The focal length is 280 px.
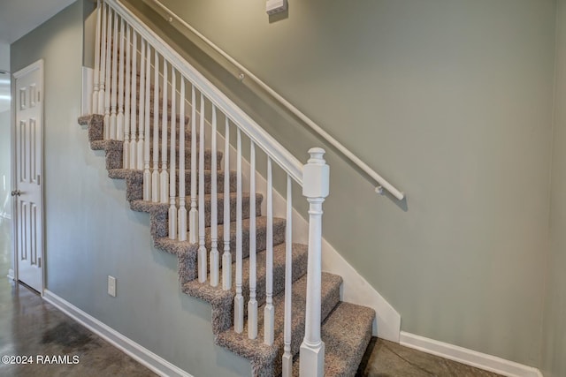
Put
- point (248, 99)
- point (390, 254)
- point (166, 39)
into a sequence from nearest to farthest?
1. point (390, 254)
2. point (248, 99)
3. point (166, 39)

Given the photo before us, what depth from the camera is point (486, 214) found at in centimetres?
160

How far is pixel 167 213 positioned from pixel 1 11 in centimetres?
235

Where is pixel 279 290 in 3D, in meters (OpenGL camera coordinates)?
(-0.02, -0.60, -1.68)

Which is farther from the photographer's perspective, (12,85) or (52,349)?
(12,85)

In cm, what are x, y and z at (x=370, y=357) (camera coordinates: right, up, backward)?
(52, -100, -167)

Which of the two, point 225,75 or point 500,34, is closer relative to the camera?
point 500,34

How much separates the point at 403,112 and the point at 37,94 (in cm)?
319

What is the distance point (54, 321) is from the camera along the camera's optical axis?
2.21m

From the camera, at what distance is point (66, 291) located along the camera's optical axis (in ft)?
7.75

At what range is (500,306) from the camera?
157cm

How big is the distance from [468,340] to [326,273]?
901 mm

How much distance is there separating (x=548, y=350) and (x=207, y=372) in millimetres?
1695

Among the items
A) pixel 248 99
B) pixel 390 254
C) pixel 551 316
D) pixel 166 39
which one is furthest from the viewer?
pixel 166 39

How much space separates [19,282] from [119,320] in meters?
1.93

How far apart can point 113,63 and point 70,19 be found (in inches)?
28.1

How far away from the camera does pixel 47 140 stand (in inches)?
99.2

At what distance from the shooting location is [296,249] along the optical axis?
6.57 feet

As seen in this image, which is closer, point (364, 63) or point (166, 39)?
point (364, 63)

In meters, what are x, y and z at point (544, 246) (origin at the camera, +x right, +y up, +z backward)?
(1.37, -0.30, -1.48)

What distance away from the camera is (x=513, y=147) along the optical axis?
5.00ft

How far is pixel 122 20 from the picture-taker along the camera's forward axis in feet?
6.38

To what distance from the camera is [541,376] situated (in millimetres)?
1446
